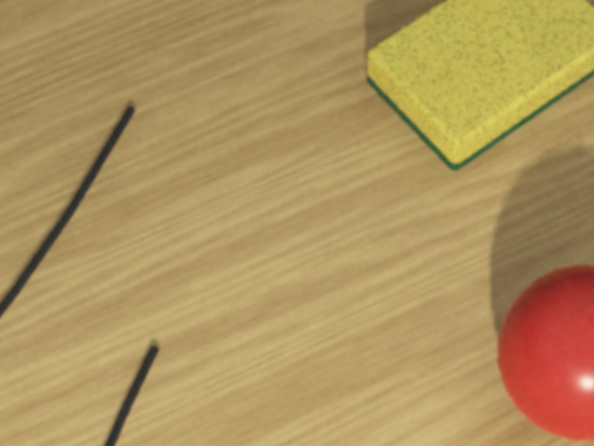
point (x=462, y=140) z distance from camera	72 cm
the sponge at (x=490, y=58) range from camera	74 cm
viewer distance to point (x=438, y=82)	74 cm
